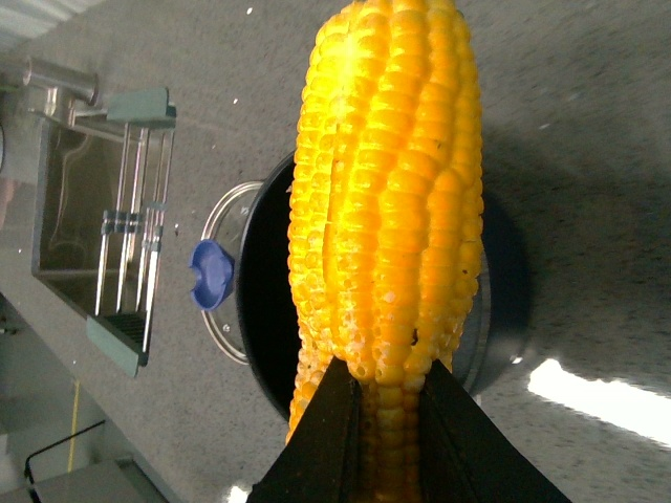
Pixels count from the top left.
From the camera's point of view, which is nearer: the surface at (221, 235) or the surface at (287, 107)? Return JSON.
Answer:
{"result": "surface at (287, 107)"}
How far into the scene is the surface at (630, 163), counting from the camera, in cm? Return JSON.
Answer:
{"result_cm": 20.0}
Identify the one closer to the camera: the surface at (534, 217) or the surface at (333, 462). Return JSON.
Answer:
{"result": "surface at (333, 462)"}
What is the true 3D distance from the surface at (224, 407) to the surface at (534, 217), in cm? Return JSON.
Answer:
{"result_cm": 34.4}
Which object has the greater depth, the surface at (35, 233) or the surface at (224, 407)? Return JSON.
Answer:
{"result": "surface at (35, 233)"}
